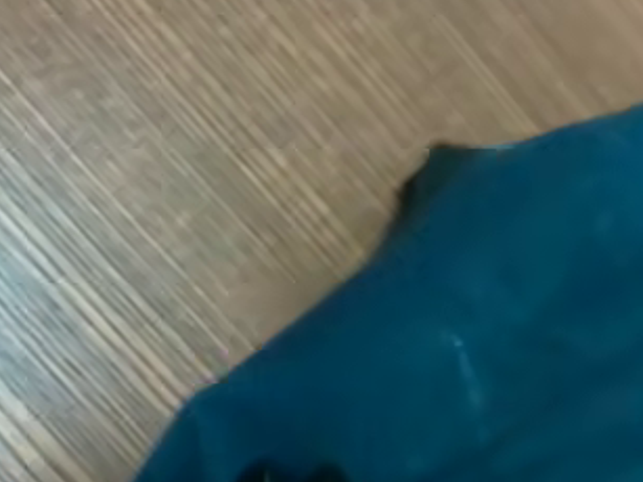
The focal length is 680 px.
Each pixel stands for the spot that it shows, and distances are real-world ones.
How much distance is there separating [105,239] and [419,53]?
9.6 cm

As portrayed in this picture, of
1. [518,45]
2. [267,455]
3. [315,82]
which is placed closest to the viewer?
[267,455]

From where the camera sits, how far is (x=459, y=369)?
13.3cm

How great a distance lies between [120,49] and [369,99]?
61 mm

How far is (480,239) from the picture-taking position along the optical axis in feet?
0.46

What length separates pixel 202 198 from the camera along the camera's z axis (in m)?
0.15

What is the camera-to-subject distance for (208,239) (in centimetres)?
14.4

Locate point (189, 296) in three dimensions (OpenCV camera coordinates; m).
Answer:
(-0.027, 0.011, 0.139)

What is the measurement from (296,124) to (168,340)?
60mm

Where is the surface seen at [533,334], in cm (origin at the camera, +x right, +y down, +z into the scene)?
(4.3, 1.9, 13.9)

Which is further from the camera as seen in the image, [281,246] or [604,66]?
[604,66]

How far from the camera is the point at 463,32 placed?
18.5 cm

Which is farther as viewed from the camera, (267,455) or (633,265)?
(633,265)

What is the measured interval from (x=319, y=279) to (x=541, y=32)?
9.8 centimetres

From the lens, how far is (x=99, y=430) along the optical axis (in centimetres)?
12.3

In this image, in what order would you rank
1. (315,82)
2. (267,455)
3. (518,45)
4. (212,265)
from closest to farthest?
1. (267,455)
2. (212,265)
3. (315,82)
4. (518,45)

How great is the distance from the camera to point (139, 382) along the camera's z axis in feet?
0.42

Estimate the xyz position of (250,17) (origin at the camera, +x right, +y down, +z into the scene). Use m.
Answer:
(-0.017, -0.054, 0.165)

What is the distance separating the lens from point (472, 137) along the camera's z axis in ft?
0.58

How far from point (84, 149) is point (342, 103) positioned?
64 mm

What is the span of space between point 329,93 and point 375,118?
0.01 metres

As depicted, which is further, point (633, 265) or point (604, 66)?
point (604, 66)

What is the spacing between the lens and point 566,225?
5.65 inches
